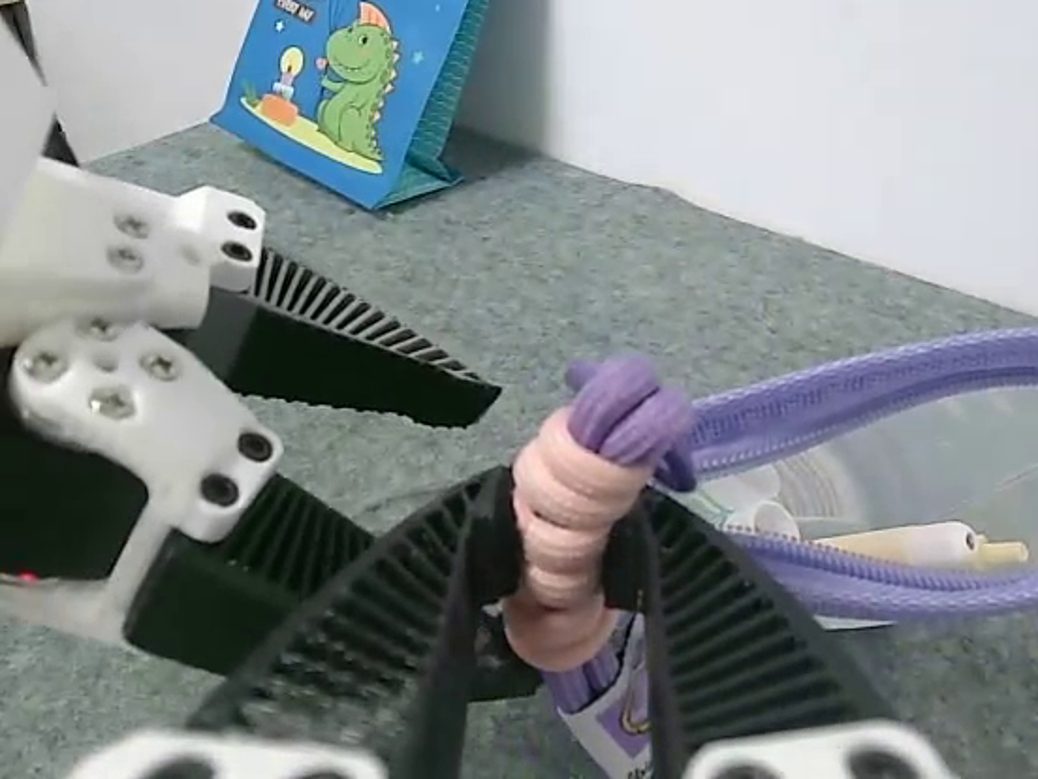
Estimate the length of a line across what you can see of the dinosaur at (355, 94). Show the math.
Real span ≈ 10.0 cm
Opposite edges: (346, 150), (370, 5)
Apparent span = √((370 - 346)² + (150 - 5)²) = 147 px
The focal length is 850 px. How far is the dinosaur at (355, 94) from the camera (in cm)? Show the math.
Distance from the camera = focal length · real span / apparent span = 850 · 10.0 / 147 = 57.8 cm
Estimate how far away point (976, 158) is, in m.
0.484
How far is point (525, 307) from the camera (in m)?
0.479
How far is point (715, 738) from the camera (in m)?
0.079
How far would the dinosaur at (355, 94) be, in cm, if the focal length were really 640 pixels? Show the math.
Distance from the camera = focal length · real span / apparent span = 640 · 10.0 / 147 = 43.5 cm
